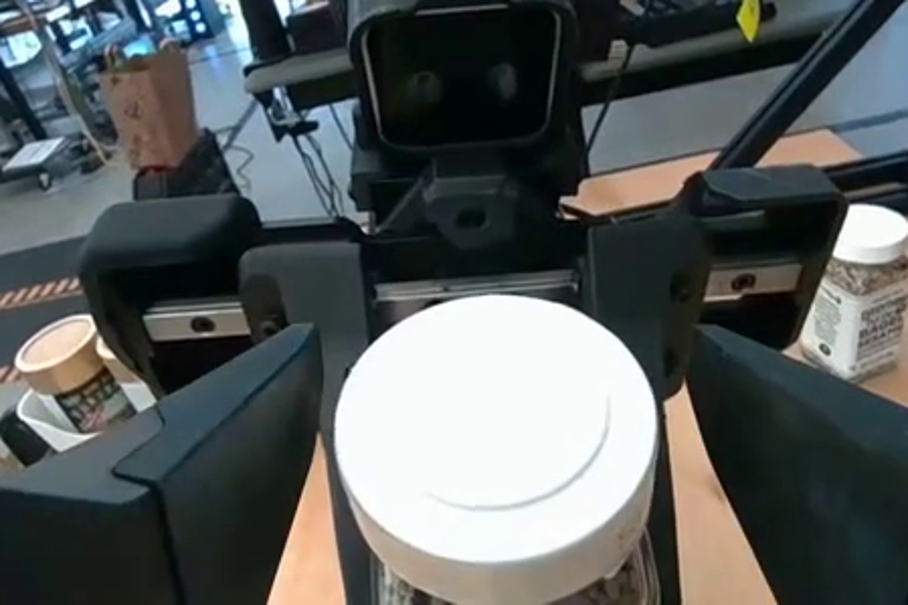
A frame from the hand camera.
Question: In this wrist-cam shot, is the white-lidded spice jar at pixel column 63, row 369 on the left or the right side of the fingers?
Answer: left

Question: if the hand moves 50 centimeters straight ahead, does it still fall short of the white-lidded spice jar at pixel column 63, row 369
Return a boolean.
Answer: false

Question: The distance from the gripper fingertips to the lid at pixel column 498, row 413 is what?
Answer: 2.3 centimeters

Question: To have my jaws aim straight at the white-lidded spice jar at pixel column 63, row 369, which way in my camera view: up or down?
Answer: down

